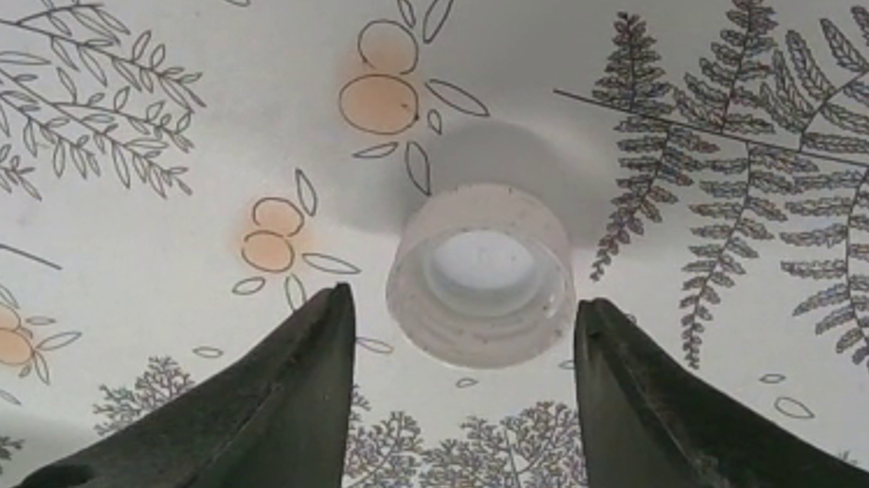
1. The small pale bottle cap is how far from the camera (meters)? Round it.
0.15 m from the camera.
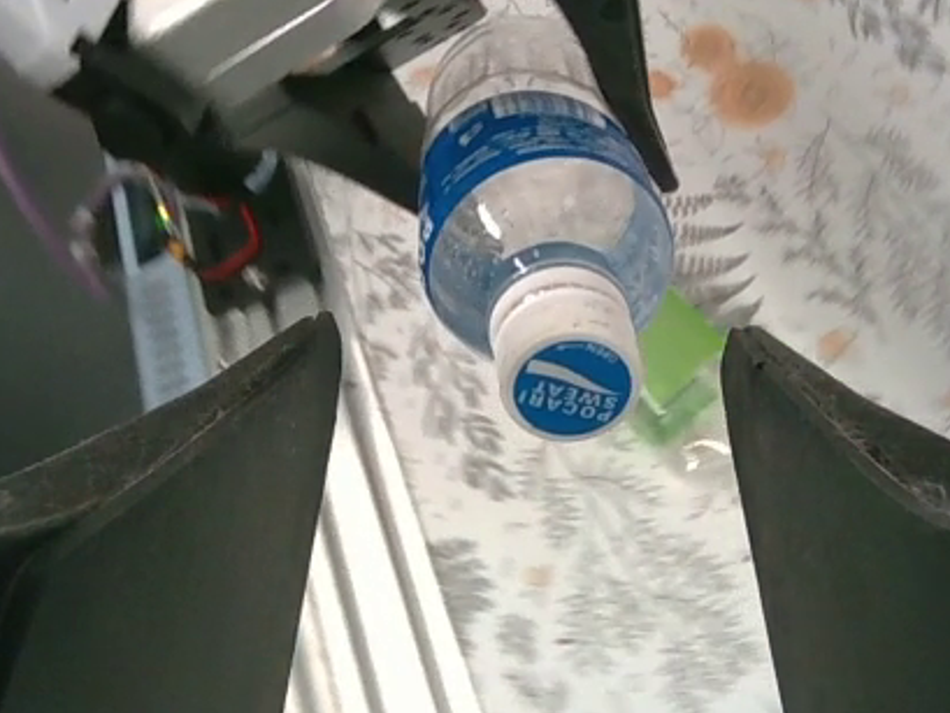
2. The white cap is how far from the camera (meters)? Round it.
0.18 m from the camera.
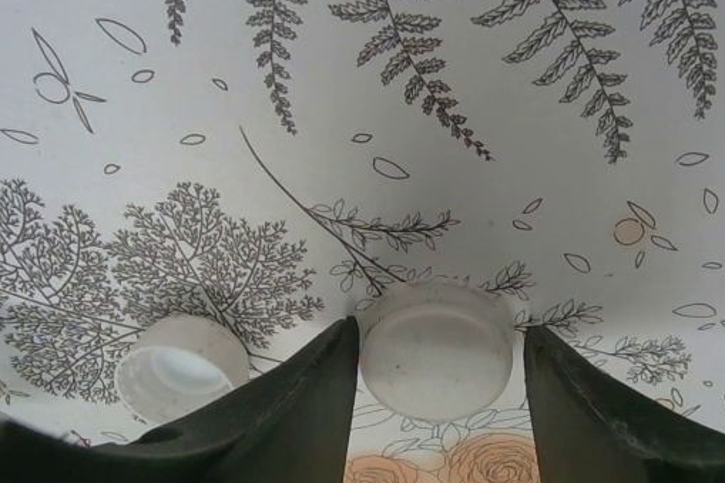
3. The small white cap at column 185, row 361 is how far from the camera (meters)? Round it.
0.15 m from the camera.
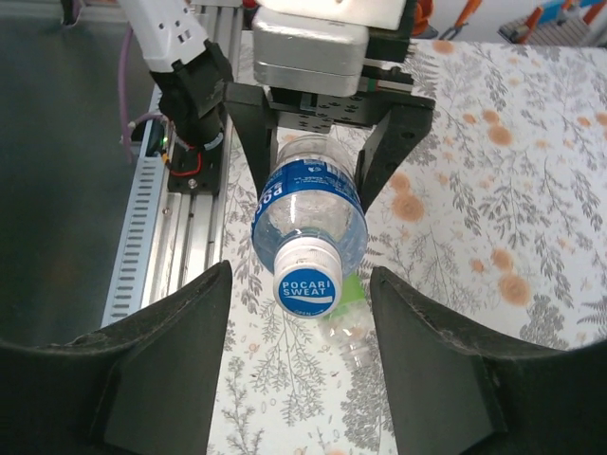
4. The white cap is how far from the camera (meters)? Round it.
0.16 m from the camera.
